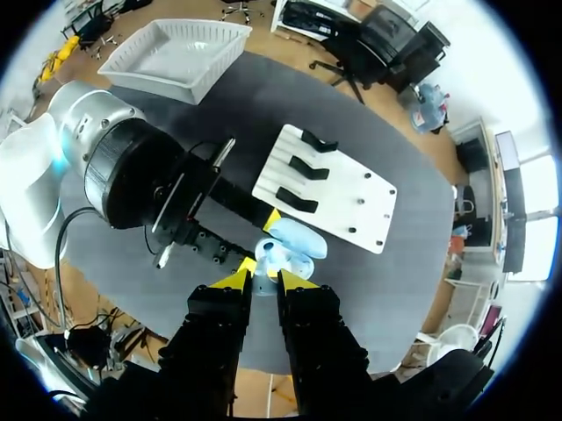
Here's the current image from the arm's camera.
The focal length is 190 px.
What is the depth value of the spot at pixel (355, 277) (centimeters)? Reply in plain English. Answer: From the lens, the spot at pixel (355, 277) is about 33.1 centimetres away.
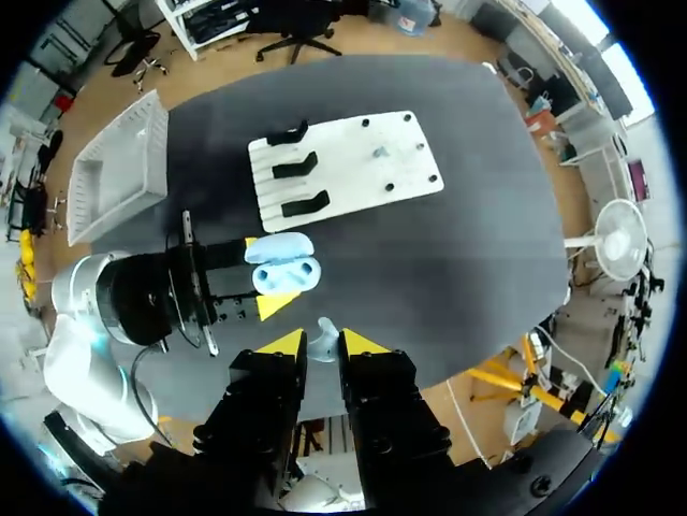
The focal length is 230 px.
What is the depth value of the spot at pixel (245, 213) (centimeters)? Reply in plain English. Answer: From the lens, the spot at pixel (245, 213) is about 33.9 centimetres away.
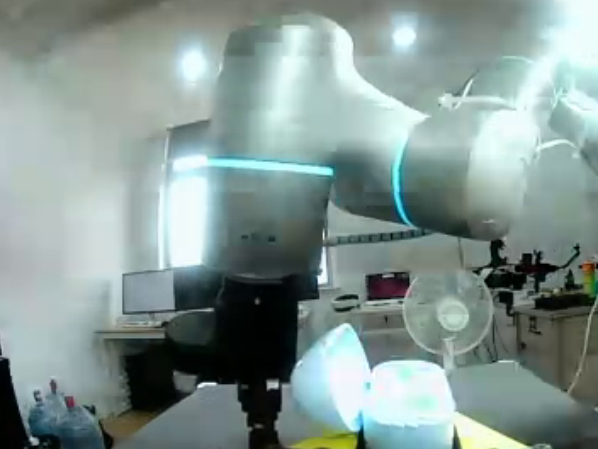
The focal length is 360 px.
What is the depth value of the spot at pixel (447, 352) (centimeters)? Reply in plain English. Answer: From the lens, the spot at pixel (447, 352) is about 106.5 centimetres away.
